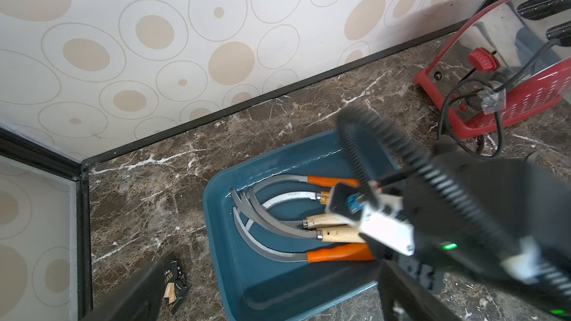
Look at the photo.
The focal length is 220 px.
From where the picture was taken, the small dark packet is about 0.376 meters away.
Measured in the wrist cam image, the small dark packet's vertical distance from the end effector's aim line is 0.286 meters down.
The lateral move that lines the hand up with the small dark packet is 0.165 meters to the left.
